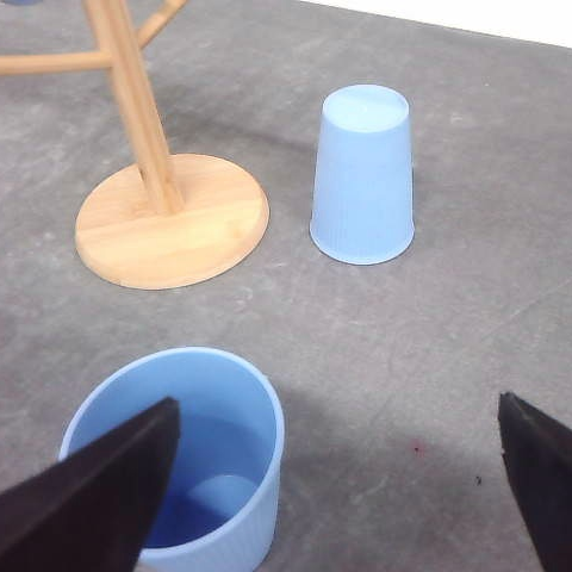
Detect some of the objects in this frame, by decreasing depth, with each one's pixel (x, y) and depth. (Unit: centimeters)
- blue plastic cup: [362, 209], 37.3 cm
- blue plastic cup: [218, 511], 28.9 cm

